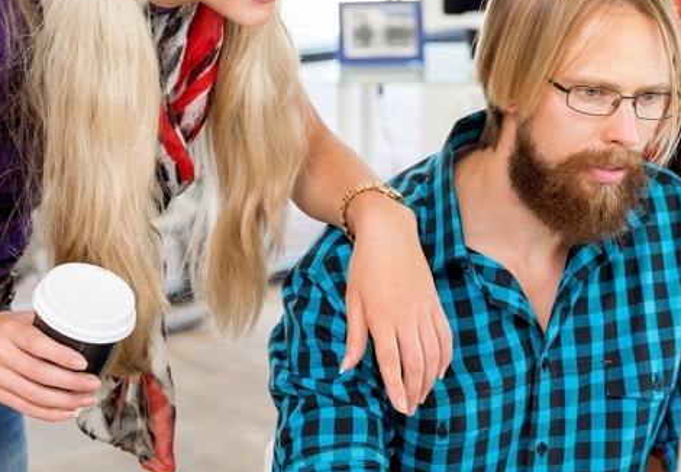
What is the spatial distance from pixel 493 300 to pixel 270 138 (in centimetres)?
29

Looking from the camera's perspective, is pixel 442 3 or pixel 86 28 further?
pixel 442 3

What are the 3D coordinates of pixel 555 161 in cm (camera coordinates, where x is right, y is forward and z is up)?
(22, 145, 8)

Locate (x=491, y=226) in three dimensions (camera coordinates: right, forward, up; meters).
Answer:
(0.16, 1.51, 0.01)

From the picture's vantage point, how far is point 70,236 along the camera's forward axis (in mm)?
1400

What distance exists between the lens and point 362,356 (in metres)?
1.34

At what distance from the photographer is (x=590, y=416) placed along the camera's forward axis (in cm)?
149

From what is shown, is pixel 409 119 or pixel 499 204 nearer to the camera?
pixel 499 204

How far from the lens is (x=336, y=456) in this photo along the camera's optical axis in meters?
1.34

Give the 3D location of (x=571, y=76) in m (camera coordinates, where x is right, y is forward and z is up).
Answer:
(0.24, 1.45, 0.17)

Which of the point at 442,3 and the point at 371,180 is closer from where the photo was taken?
the point at 371,180

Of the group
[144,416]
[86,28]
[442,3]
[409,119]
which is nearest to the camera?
[86,28]

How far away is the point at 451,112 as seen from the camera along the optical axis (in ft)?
13.9

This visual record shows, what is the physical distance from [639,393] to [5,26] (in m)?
0.75

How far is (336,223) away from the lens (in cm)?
144

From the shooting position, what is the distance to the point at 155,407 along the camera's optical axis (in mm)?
1644

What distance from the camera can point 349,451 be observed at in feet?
4.41

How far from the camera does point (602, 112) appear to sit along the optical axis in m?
1.46

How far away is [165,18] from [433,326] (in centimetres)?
44

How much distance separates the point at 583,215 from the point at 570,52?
168mm

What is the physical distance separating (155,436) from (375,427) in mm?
370

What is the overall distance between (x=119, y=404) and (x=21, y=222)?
28 cm

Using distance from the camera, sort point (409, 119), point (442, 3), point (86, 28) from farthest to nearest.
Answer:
point (409, 119) → point (442, 3) → point (86, 28)
